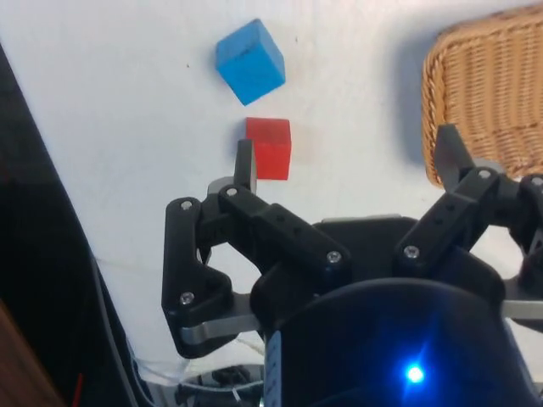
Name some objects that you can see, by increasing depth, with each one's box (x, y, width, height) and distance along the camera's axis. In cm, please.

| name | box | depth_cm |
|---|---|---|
| blue cube | [216, 19, 69, 86] | 47.4 |
| brown wicker basket | [422, 4, 121, 181] | 53.3 |
| red cube | [246, 118, 45, 62] | 55.1 |

